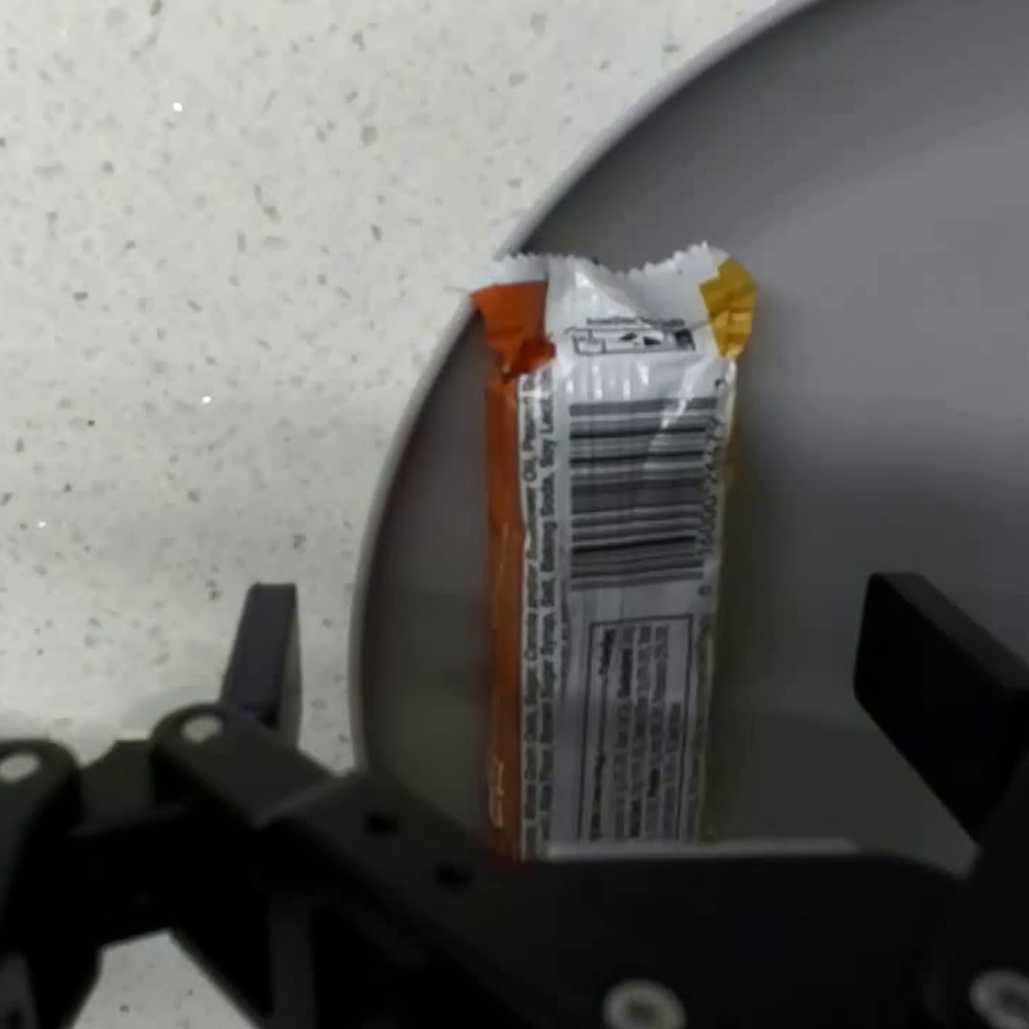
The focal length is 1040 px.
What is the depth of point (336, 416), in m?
0.198
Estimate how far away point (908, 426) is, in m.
0.192
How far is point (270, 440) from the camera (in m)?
0.200
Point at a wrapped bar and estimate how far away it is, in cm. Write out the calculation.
Position in the image: (625, 572)
Endpoints: (486, 554), (720, 548)
Apparent size = √((720 - 486)² + (554 - 548)²) = 234 px
Physical size ≈ 4.0 cm
Distance = focal length · physical size / apparent size = 1040 · 4.0 / 234 = 17.8 cm
